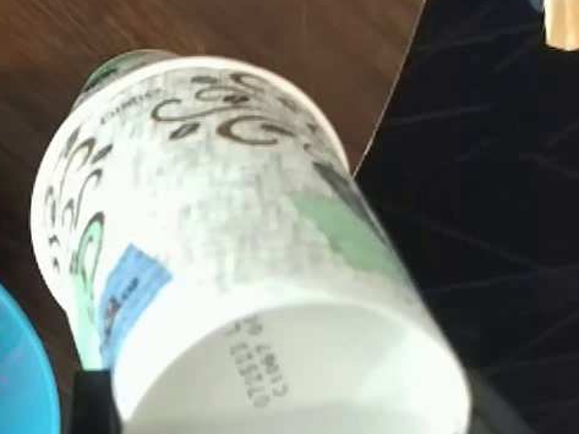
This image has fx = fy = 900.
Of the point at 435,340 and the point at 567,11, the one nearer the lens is the point at 435,340.
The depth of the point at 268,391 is 151 millimeters.
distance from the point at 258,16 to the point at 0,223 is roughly 129 millimeters
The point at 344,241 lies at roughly 159 millimeters from the camera.
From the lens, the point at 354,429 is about 157 millimeters away.
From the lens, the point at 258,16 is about 353 millimeters away.
